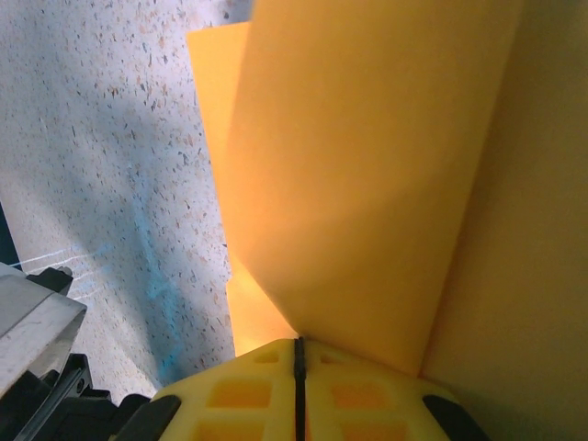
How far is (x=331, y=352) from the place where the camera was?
81 mm

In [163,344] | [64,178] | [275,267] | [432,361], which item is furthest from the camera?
[64,178]

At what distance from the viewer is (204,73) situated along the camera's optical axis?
0.291 feet

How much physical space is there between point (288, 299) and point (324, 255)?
1.9 cm

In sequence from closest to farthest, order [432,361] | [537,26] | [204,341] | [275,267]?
1. [537,26]
2. [432,361]
3. [275,267]
4. [204,341]

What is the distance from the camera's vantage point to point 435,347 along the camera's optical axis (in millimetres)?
66

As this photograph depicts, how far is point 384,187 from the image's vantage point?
0.062 metres

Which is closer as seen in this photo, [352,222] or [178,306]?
[352,222]

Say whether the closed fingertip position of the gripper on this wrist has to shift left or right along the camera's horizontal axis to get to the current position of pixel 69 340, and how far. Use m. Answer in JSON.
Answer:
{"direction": "left", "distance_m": 0.067}

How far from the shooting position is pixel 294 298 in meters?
0.087

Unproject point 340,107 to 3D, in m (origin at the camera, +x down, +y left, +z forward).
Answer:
(-0.021, -0.008, 0.063)

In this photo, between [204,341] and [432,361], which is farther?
[204,341]

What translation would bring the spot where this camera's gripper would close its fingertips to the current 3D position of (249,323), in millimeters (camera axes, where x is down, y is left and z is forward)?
(-5, 15, 13)

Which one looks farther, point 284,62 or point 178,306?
point 178,306

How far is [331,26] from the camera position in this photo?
6.1cm

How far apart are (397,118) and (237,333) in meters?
0.083

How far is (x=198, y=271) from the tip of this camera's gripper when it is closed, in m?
0.050

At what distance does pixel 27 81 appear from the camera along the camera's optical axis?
21.7 cm

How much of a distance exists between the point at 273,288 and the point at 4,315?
0.217 ft

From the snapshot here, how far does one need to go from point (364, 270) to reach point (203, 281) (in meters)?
0.071

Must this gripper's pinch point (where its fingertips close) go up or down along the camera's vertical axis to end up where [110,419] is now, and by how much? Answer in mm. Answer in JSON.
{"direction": "down", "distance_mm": 38}

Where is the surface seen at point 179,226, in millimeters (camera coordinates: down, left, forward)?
(1, 40, 125)

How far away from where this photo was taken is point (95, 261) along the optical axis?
219 millimetres

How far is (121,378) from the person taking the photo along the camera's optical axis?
0.255m

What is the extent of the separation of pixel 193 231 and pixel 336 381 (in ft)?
0.235

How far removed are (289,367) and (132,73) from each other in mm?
107

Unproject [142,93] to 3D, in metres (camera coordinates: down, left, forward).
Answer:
(-0.044, 0.051, 0.119)
